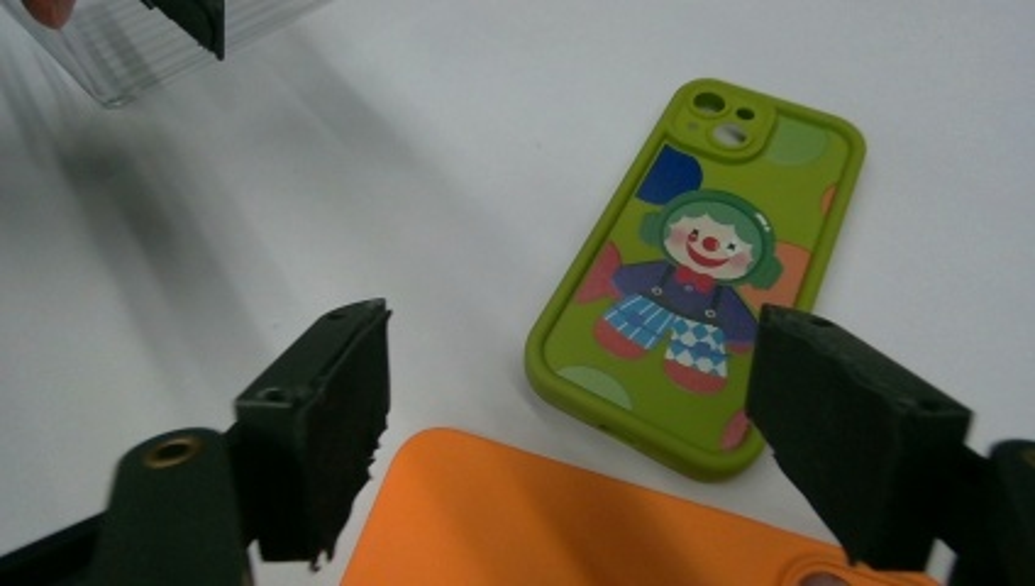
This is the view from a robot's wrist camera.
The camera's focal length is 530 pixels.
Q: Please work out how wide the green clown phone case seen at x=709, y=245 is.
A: roughly 0.069 metres
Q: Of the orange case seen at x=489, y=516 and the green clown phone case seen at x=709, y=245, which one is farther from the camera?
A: the green clown phone case
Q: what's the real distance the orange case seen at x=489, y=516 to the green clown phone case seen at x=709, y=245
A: roughly 0.113 metres
